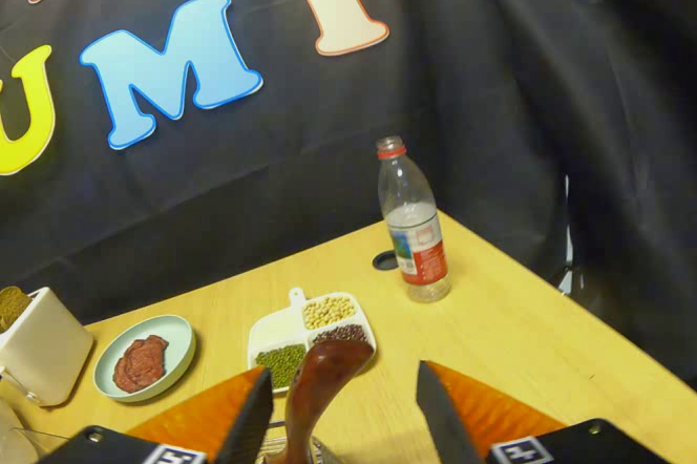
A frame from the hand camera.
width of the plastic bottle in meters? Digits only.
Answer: 0.057
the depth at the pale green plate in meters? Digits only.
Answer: 0.455
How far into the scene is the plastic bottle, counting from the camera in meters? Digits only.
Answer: 0.352
